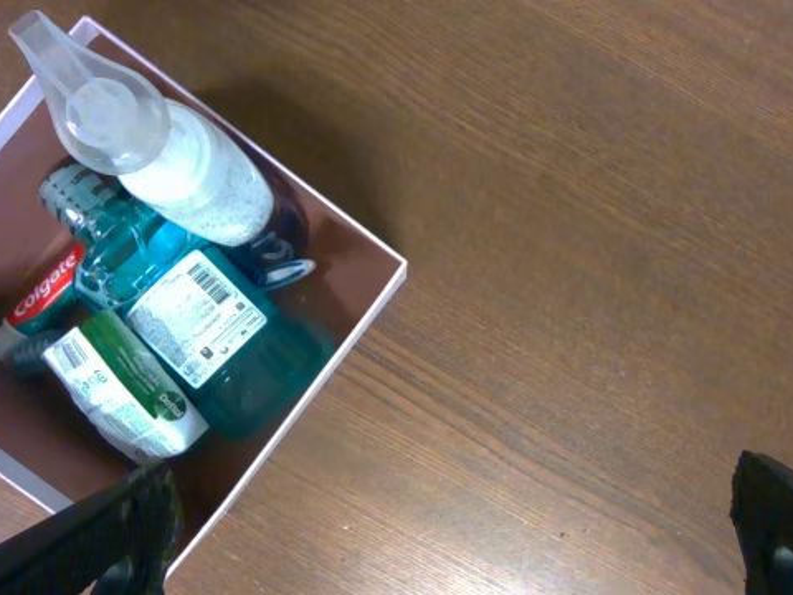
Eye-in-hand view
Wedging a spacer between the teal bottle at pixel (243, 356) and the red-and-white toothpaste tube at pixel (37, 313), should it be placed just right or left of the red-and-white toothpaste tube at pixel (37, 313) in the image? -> right
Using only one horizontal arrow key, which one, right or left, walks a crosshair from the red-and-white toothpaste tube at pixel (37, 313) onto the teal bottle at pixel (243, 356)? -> right
